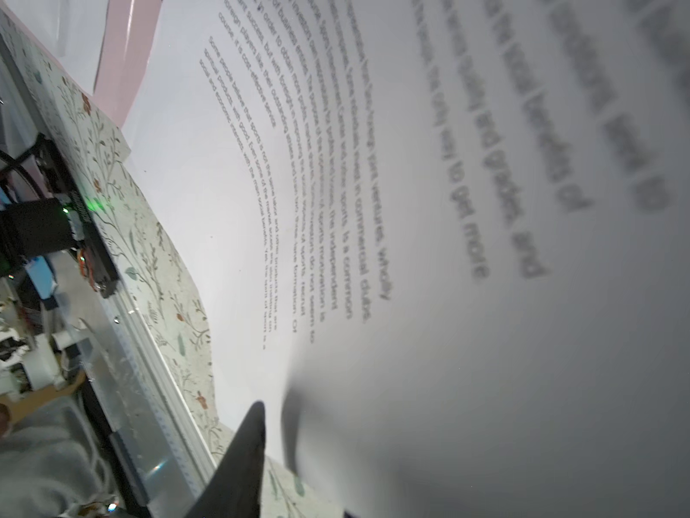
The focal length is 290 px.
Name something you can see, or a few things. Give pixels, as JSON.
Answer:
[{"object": "top sheet", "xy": [443, 225]}]

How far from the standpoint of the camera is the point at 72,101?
0.821 ft

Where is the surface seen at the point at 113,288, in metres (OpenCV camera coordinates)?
(-0.295, 0.035, 0.332)

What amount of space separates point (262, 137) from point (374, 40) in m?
0.057

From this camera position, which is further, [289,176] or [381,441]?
[289,176]

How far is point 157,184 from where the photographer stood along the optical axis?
0.630 feet

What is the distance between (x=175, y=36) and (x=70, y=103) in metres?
0.227

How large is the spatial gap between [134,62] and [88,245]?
0.262 meters

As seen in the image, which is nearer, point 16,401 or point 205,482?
point 205,482

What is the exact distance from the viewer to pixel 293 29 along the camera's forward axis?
0.323 feet

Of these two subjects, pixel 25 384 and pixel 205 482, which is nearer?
pixel 205 482

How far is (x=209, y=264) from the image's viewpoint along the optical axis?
0.176m

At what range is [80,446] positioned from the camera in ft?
2.462

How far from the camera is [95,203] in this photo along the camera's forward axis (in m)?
0.289

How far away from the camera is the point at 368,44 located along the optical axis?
8.6 cm

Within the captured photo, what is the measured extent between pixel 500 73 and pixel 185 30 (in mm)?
142

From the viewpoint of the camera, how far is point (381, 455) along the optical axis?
0.239ft

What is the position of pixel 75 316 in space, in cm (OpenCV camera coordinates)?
(-56.5, 11.3, 53.7)
